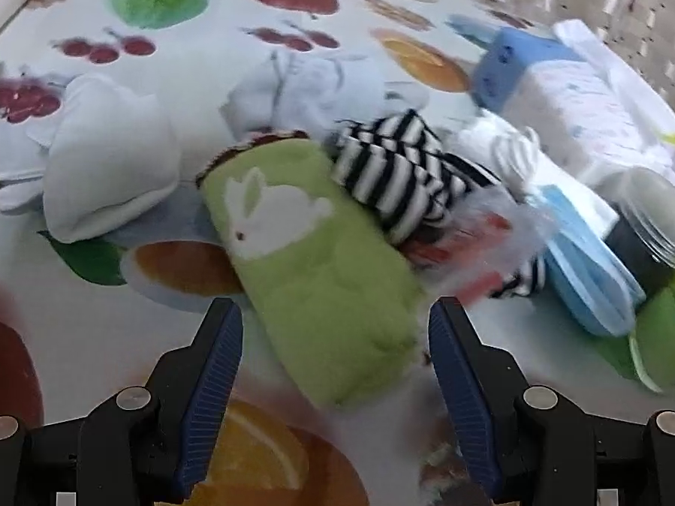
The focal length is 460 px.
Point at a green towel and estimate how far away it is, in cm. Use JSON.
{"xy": [335, 300], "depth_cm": 15.5}
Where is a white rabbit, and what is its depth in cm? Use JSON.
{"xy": [281, 215], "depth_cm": 17.3}
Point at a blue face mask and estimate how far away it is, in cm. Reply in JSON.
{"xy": [603, 296], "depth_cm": 17.7}
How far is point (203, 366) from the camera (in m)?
0.089
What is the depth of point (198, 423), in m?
0.078
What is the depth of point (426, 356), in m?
0.180
